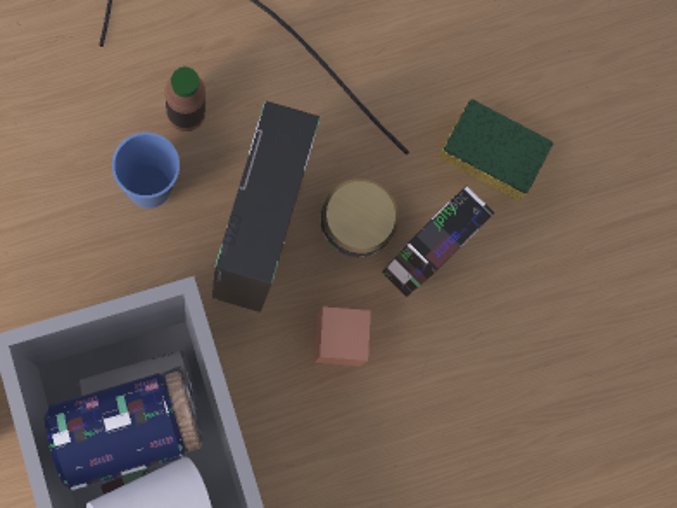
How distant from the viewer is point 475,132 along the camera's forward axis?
1427mm

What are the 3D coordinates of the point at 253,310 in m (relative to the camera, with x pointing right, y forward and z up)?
(-0.096, 1.401, -0.063)

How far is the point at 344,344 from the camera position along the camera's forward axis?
1.340 metres

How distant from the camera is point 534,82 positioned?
4.881 ft

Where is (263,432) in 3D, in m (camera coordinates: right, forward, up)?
(-0.083, 1.381, -0.198)

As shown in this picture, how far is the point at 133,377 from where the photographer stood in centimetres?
131.1

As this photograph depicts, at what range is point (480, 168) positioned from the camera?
142.0 centimetres

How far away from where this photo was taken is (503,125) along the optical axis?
1.432 m

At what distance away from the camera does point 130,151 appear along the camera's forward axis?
4.423ft

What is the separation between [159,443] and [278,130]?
32.3 cm

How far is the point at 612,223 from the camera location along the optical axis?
146.8 cm

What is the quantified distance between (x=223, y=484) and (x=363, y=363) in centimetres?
20.2
